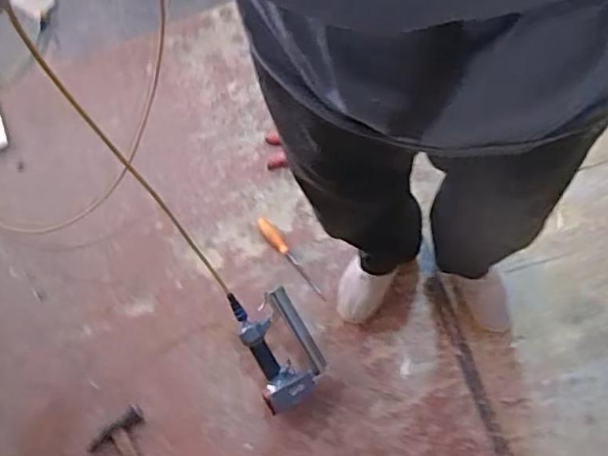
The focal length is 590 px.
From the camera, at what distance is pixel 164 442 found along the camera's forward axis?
1195mm

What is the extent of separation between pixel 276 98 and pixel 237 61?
0.92m

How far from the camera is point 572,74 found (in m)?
0.41

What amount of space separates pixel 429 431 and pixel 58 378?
0.81m

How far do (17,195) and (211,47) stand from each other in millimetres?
632

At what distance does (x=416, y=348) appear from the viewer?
1227mm

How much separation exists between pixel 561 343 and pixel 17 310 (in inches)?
47.16

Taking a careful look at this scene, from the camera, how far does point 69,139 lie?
1.52 meters

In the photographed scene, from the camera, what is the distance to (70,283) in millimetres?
1365

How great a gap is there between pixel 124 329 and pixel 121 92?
2.103 feet

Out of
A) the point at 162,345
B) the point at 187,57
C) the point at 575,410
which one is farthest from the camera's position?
the point at 187,57

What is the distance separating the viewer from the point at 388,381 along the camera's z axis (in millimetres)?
1209

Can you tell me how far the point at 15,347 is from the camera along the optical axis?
130.8cm

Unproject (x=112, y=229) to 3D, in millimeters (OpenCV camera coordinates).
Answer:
(-467, 5, 1409)

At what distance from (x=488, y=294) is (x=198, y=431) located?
66.5cm

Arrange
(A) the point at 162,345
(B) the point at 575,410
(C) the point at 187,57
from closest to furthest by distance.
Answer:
(B) the point at 575,410 → (A) the point at 162,345 → (C) the point at 187,57

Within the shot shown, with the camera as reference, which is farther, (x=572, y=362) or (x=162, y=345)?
(x=162, y=345)

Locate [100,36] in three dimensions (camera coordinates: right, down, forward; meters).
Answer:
(-0.567, -0.528, 1.642)

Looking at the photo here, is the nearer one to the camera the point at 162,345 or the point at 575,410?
the point at 575,410

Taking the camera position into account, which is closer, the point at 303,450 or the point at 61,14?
the point at 303,450

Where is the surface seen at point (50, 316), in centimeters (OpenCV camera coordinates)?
(-58.8, 20.5, 133.2)

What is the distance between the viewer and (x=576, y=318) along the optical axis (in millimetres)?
1196

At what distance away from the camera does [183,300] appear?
4.417 feet
